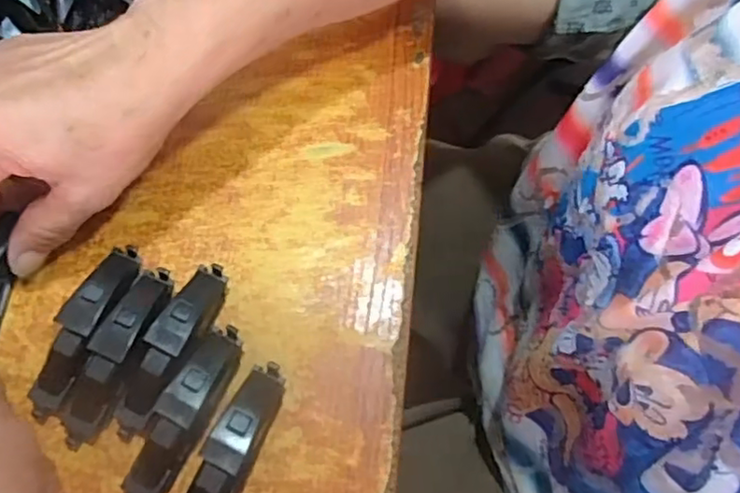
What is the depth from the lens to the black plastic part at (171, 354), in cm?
28.3
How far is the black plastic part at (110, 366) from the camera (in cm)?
28.3
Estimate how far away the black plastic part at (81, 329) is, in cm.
28.7
